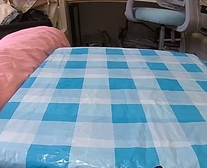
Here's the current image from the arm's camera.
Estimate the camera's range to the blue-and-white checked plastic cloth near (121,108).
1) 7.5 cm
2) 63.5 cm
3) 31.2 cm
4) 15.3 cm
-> 3
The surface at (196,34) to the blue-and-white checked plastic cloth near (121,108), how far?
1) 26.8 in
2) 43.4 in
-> 2
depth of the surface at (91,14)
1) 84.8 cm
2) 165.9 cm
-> 2
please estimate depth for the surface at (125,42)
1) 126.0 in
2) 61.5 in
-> 2
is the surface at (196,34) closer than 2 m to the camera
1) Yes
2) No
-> 1
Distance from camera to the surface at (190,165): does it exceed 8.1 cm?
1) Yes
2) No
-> 1
